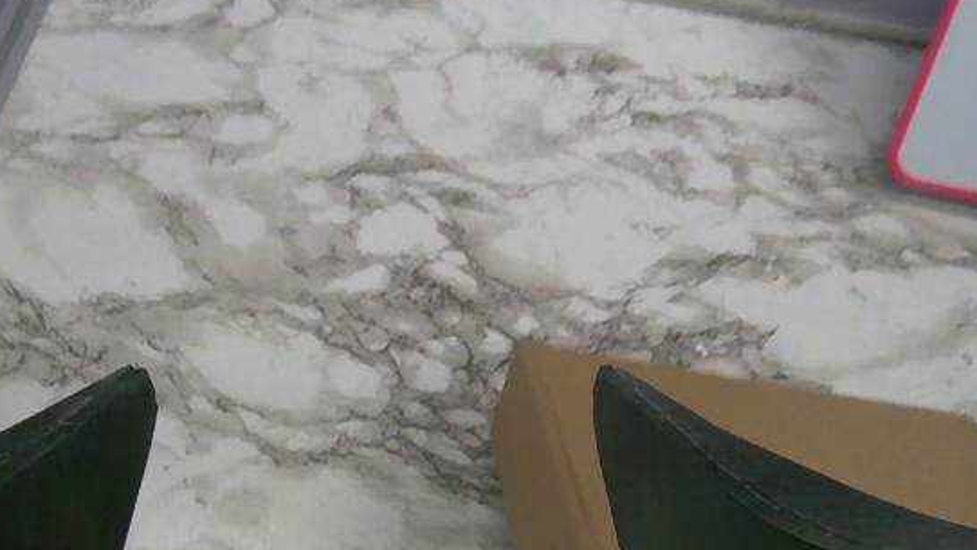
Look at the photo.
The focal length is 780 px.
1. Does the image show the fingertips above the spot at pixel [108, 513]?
yes
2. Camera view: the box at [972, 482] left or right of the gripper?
right
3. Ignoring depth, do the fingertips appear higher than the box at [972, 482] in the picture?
yes
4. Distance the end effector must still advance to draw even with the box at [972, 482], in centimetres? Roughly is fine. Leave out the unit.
8
